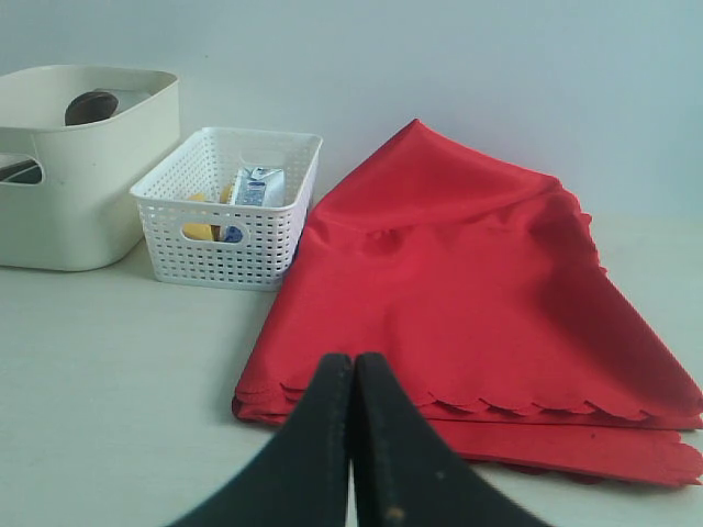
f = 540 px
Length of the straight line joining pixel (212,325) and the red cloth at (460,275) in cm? 23.1 cm
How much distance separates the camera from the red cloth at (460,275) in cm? 51.2 cm
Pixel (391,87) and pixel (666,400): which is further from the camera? pixel (391,87)
